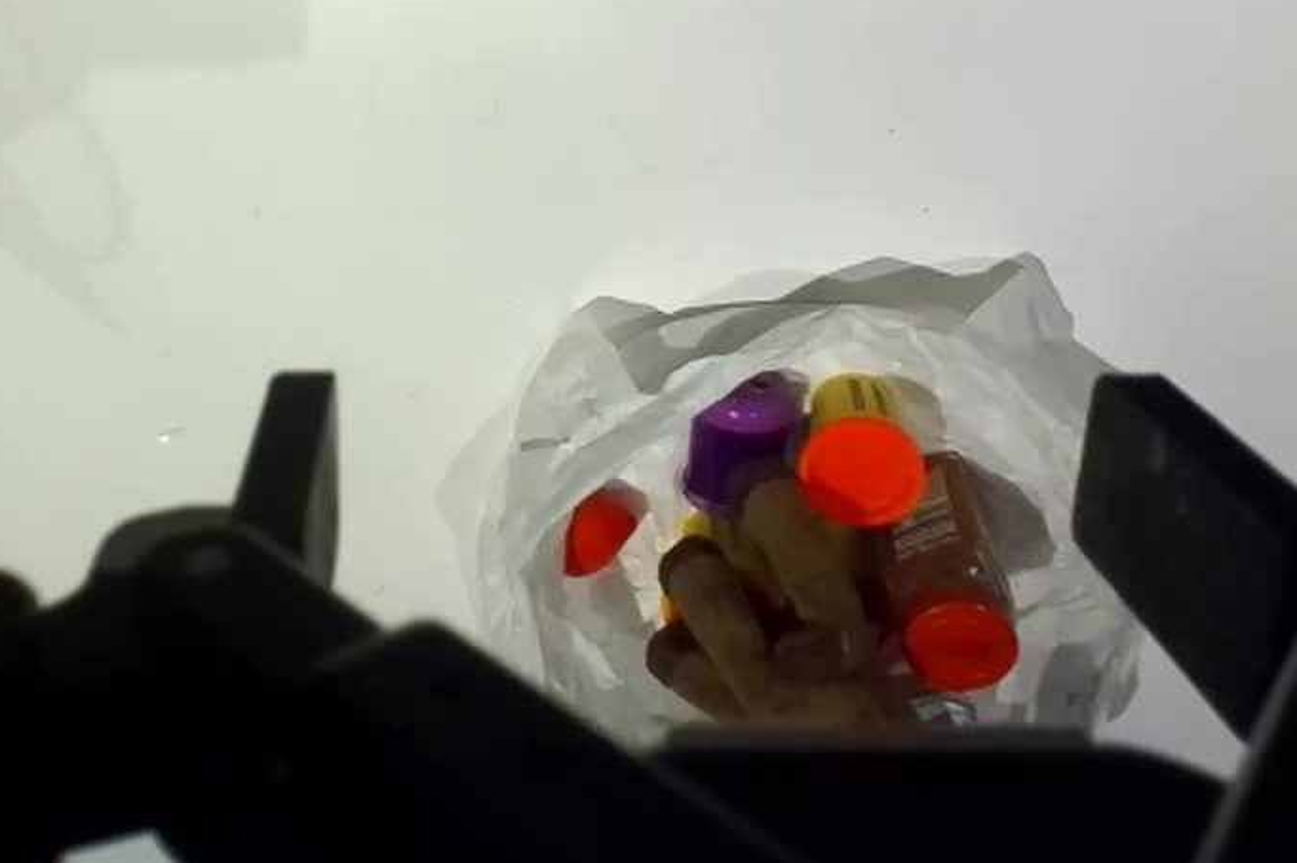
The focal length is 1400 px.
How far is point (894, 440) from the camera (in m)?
0.58
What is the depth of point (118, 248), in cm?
68.6
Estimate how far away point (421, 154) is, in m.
0.63
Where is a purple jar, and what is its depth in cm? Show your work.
Location: (744, 426)
Endpoints: (686, 498), (790, 379)
Size in the image = sqrt((790 - 686)^2 + (498 - 379)^2) = 158 px
True size ≈ 7.2 cm
Distance from the camera = focal length * true size / size in the image = 1400 * 7.2 / 158 = 63.8 cm
